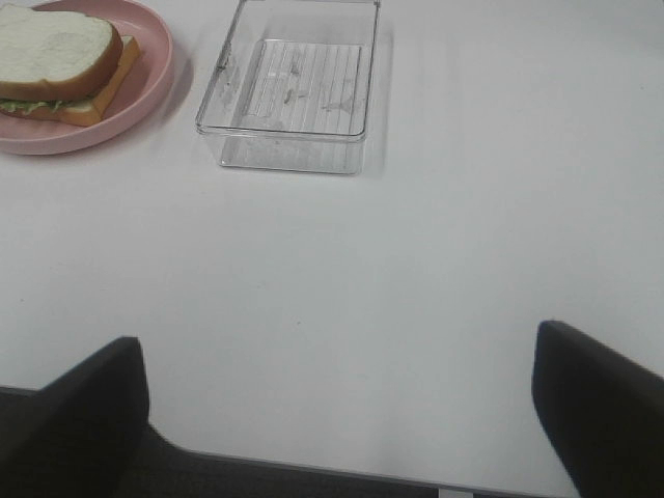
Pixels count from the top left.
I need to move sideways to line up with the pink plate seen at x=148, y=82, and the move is 165 mm to the left.
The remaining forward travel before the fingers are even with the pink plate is 416 mm.
